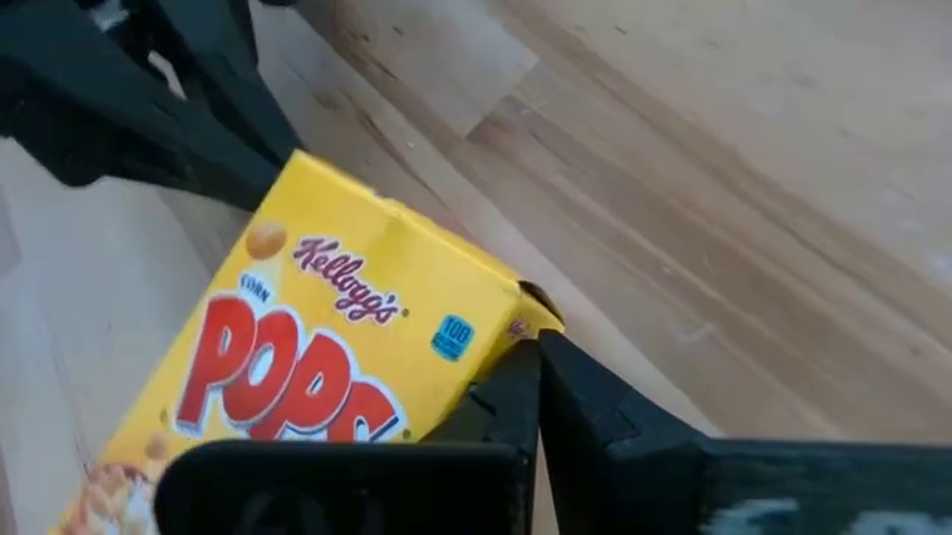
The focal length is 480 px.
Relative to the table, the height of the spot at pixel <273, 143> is 44 millimetres.
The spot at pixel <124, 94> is 72 millimetres above the table.
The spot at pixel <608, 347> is 0 millimetres above the table.
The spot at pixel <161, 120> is 64 millimetres above the table.
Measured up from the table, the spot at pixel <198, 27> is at 64 millimetres.
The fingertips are 22 millimetres off the table.
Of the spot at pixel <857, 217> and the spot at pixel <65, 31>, the spot at pixel <857, 217> is lower.
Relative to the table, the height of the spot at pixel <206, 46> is 61 millimetres.
